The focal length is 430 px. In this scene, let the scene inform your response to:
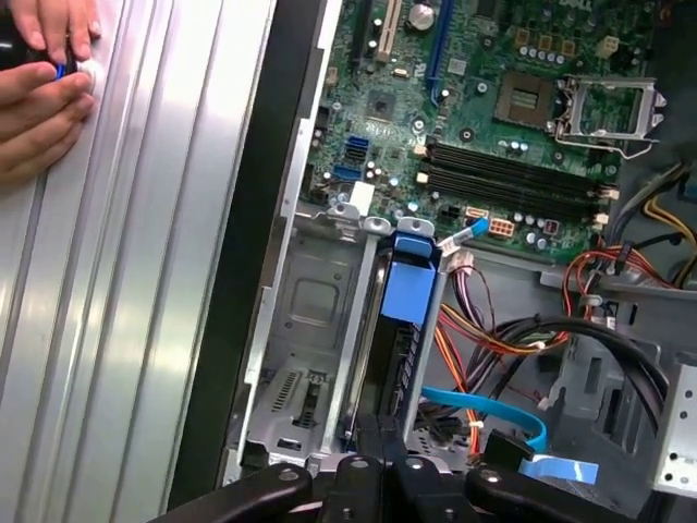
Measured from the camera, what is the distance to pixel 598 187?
12.93 inches

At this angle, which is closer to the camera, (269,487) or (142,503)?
(269,487)

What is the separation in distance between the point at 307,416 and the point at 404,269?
0.115 m

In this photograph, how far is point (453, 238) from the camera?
0.293 m

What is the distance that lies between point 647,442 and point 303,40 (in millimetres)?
289

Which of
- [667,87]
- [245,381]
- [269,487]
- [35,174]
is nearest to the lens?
[269,487]

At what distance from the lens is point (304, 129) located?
191 mm

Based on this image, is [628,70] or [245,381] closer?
[245,381]

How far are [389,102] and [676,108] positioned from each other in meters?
0.205

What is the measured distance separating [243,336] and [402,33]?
277mm

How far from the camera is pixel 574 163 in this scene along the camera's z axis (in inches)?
13.46

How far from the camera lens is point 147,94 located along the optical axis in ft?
1.173

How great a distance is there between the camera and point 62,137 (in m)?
0.342

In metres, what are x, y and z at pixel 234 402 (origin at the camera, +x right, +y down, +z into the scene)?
(-0.050, 0.060, 0.190)

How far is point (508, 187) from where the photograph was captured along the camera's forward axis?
33.6cm

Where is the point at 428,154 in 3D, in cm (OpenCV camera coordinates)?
(6.0, -8.5, 32.4)

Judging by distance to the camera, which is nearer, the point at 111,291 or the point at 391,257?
the point at 391,257

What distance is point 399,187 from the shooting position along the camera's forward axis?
341 millimetres

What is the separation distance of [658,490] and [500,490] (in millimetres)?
159

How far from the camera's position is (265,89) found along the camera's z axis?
184mm

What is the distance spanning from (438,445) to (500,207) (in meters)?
0.184

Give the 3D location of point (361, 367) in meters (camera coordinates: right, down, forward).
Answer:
(0.006, 0.049, 0.210)

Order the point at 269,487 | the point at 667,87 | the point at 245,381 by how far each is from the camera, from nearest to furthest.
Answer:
1. the point at 269,487
2. the point at 245,381
3. the point at 667,87
